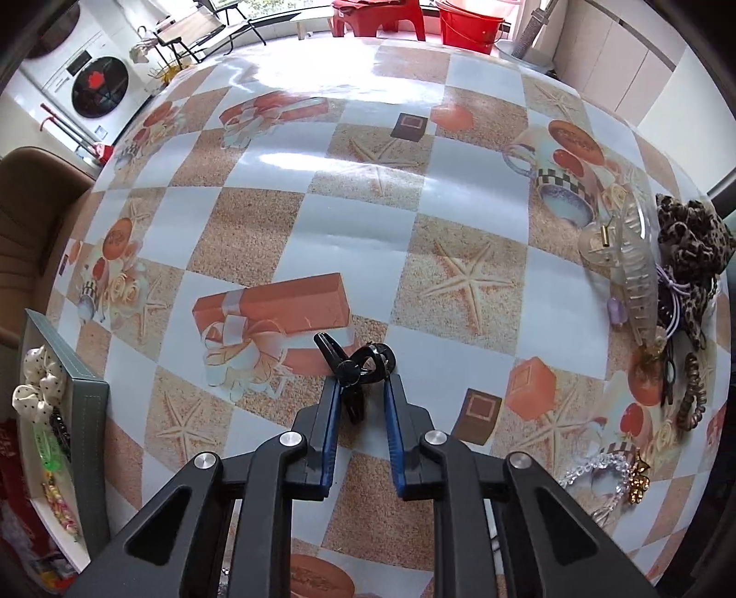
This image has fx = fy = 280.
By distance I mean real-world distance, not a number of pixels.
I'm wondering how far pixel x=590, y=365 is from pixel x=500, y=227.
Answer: About 3.7 in apart.
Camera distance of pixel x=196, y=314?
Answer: That's 5.8 in.
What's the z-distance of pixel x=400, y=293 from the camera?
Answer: Somewhere near 5.4 in.
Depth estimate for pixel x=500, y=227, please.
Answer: Estimated at 5.4 in.
